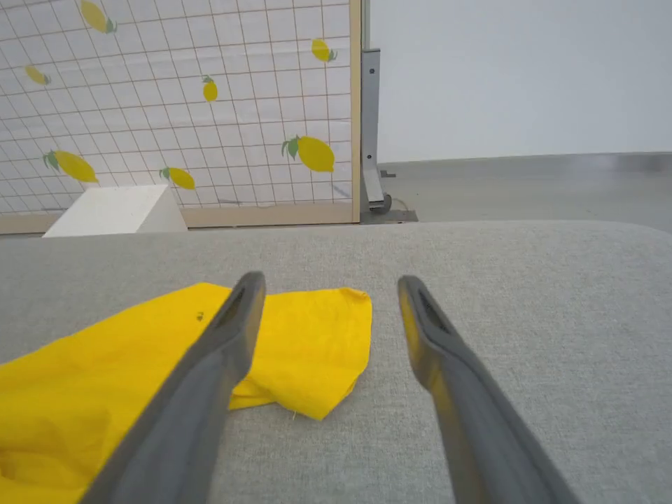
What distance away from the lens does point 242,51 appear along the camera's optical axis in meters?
0.647

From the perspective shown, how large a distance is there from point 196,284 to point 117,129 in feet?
2.197

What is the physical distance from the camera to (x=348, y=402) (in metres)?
0.203

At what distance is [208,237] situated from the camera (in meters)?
0.342

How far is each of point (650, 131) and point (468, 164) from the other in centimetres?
48.6

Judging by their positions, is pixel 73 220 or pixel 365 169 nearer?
pixel 73 220

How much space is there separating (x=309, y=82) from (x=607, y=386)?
672mm

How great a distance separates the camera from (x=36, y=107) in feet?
2.313

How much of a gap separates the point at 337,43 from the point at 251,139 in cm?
26.9

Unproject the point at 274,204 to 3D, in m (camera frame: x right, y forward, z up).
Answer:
(-0.157, 0.887, 0.122)

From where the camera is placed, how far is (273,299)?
25.6 centimetres

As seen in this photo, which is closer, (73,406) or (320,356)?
(73,406)

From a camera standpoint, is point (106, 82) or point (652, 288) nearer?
point (652, 288)

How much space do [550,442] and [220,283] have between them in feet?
0.797

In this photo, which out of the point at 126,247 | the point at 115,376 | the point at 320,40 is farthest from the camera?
the point at 320,40

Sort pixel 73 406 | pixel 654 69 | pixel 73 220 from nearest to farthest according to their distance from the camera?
1. pixel 73 406
2. pixel 73 220
3. pixel 654 69

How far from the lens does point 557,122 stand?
0.933 metres

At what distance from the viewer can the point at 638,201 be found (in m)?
0.966

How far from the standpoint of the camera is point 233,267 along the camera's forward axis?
298 mm

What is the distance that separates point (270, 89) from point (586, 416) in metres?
0.709

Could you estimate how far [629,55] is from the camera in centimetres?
82.1

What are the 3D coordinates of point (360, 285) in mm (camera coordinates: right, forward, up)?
(20, 277, -27)

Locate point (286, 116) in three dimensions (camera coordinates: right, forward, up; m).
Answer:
(-0.104, 0.731, 0.289)
